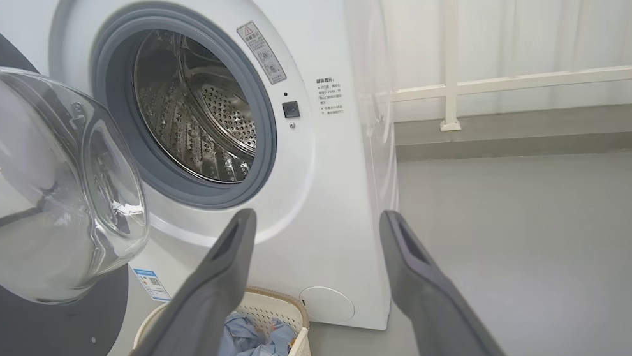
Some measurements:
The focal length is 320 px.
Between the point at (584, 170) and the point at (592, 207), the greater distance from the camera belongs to the point at (584, 170).
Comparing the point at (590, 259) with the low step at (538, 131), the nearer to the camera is the point at (590, 259).
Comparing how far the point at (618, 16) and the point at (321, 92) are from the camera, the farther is the point at (618, 16).
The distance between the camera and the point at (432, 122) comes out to 122.5cm.
